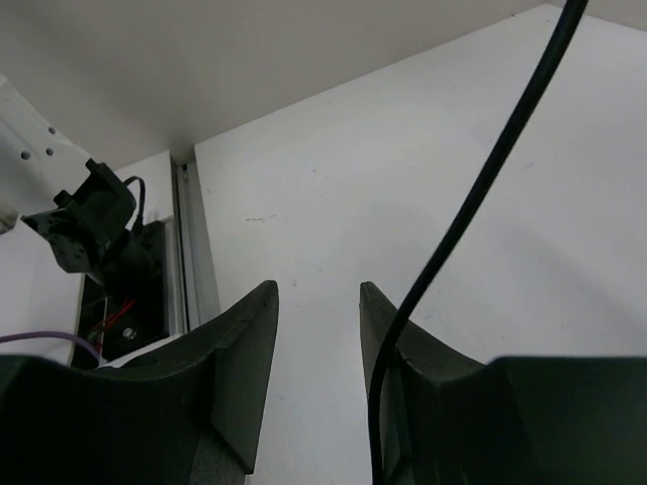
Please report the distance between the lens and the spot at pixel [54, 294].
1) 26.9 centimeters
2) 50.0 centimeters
2)
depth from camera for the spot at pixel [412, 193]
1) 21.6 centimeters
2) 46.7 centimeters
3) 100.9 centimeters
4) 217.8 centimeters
2)
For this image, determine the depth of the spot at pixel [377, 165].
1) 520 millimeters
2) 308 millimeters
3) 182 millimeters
1)
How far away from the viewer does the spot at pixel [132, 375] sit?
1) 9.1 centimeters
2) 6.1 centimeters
2)
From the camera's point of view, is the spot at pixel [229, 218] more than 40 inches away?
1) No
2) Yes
1)
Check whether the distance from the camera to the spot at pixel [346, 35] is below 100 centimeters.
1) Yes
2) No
1)
